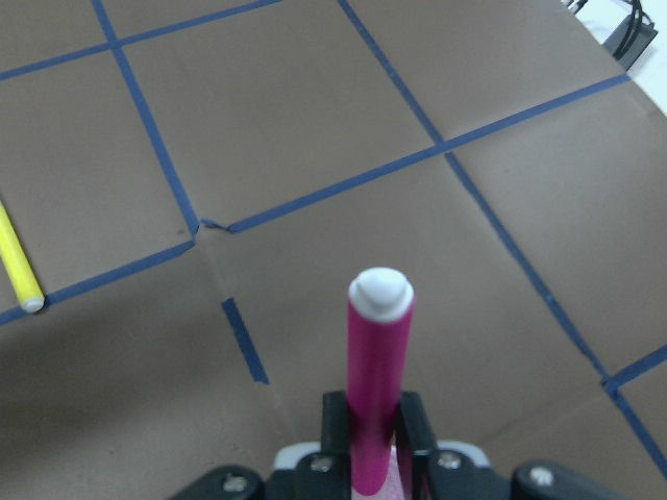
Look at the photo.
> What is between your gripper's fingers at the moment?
A magenta, marker-like stick with a white end is between them.
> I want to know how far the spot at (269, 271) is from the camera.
394mm
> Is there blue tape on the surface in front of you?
Yes, strips of blue tape form a grid on the surface.
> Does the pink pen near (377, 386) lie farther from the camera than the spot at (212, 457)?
no
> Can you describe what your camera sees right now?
I see a brownish surface divided into sections by strips of blue tape, with my gripper at the bottom edge holding a magenta stick-like object with a white end. A yellow stick-like object with a pale end lies at the left. Part of a dark grey object is visible in the top right corner.
